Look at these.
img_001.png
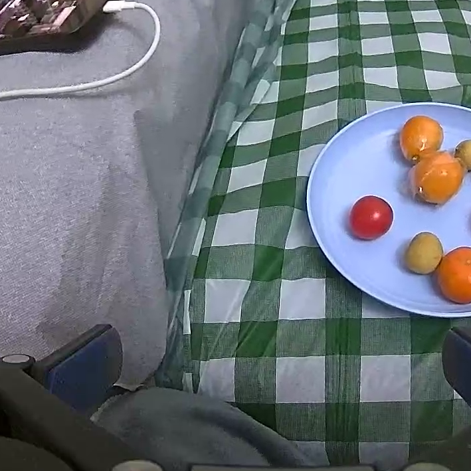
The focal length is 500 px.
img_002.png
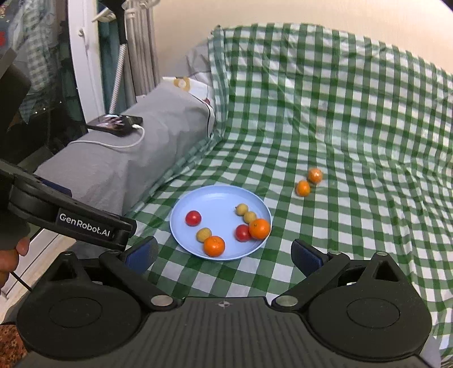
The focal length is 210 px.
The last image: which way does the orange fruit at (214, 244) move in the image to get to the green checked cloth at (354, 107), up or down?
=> Up.
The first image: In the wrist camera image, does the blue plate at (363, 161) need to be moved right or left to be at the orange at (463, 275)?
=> Right.
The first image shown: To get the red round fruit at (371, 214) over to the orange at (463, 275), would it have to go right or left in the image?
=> Right.
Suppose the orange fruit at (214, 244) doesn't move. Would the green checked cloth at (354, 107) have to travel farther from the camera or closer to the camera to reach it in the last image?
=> Closer.
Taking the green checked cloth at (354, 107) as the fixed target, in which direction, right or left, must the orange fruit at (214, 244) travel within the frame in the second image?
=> Right.
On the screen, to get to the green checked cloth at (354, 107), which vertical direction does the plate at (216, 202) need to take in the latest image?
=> Up.
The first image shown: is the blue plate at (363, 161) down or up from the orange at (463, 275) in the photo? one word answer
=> Up.
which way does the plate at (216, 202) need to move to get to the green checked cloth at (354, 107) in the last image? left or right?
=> Right.
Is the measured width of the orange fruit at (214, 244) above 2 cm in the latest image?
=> Yes.
